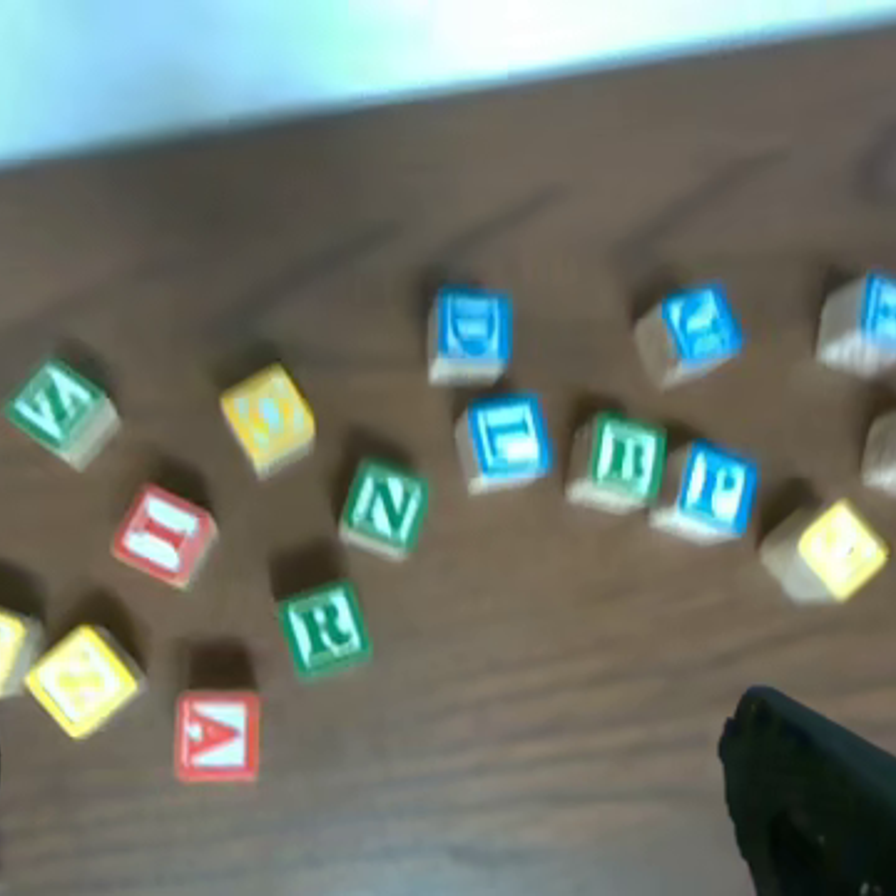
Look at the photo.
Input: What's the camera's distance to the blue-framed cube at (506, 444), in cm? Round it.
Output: 33cm
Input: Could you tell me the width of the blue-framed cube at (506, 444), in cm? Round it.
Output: 4cm
